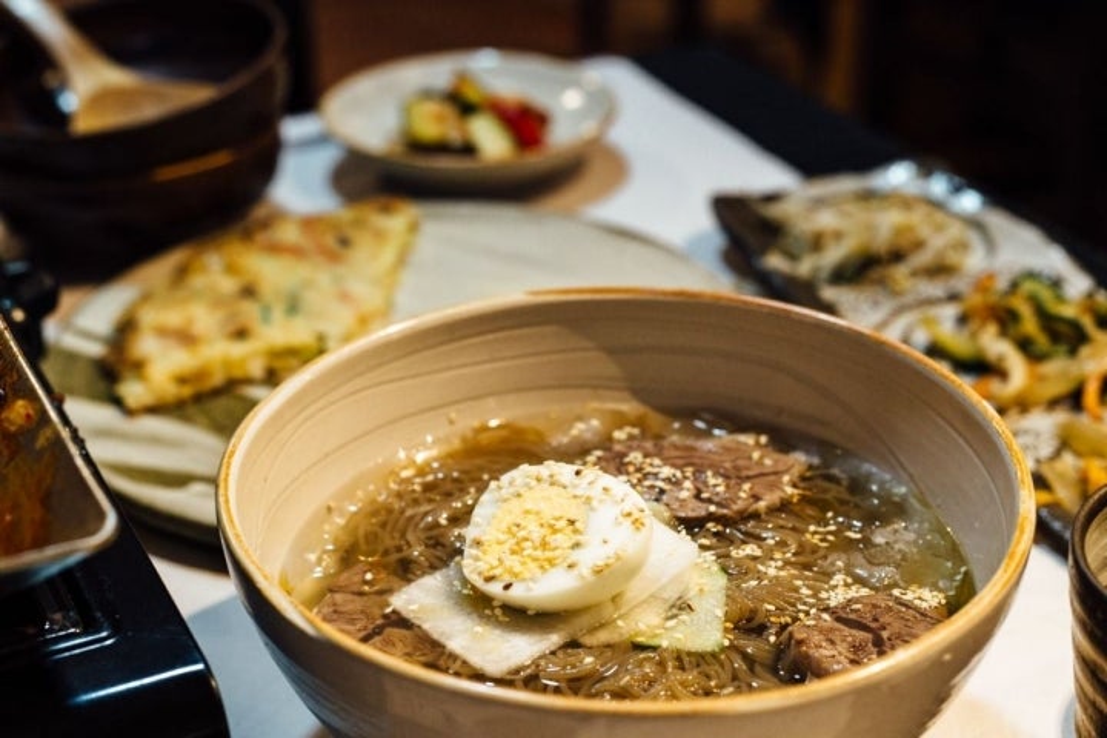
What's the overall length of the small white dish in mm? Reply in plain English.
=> 132 millimetres, roughly.
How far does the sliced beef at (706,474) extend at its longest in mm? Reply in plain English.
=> That's around 57 millimetres.
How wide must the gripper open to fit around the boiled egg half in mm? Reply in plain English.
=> Roughly 48 millimetres.
